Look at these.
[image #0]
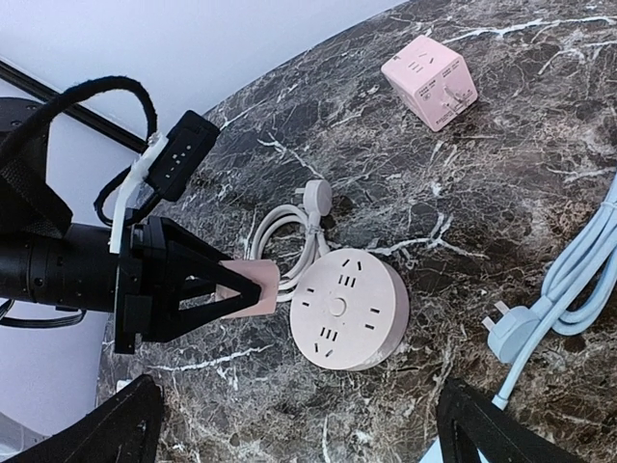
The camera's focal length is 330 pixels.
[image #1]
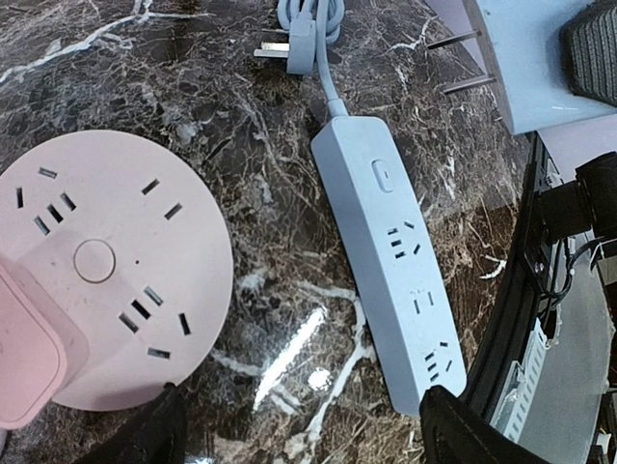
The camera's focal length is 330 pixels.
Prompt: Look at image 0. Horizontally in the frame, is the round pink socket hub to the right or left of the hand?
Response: right

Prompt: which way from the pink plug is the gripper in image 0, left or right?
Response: left

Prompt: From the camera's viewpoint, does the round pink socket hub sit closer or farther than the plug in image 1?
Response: closer

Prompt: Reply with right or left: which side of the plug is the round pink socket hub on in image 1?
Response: left

